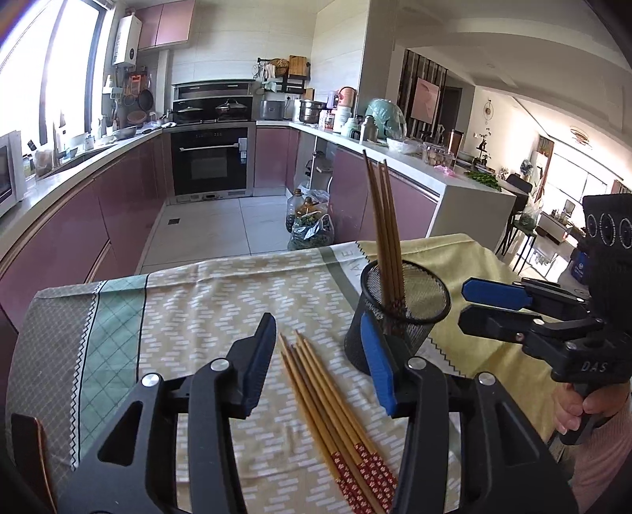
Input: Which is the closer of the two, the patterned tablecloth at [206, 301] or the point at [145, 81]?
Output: patterned tablecloth at [206, 301]
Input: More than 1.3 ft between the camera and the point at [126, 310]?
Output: nope
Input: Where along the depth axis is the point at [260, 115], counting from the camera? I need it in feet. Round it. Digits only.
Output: 7
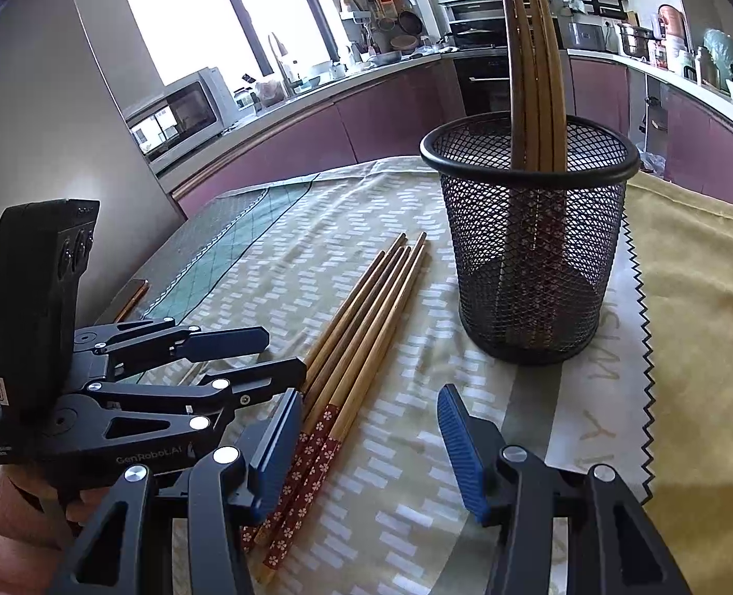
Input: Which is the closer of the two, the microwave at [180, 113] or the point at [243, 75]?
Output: microwave at [180, 113]
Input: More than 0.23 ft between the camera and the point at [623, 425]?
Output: yep
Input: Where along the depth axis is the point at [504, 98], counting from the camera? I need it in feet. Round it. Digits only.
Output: 6
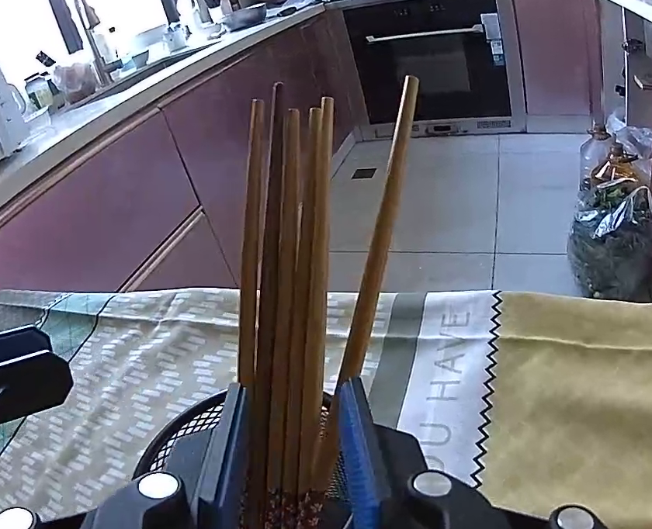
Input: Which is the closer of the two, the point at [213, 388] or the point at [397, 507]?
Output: point at [397, 507]
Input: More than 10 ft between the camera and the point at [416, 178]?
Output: nope
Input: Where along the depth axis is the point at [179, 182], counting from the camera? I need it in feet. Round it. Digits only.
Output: 4
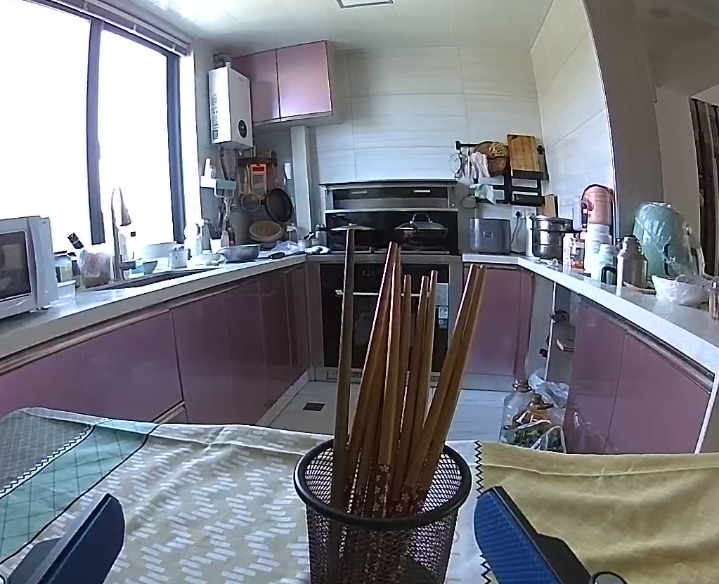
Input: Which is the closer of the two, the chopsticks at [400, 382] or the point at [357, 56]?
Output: chopsticks at [400, 382]
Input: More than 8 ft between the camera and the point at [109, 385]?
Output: nope
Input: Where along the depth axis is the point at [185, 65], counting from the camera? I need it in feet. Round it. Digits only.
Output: 8
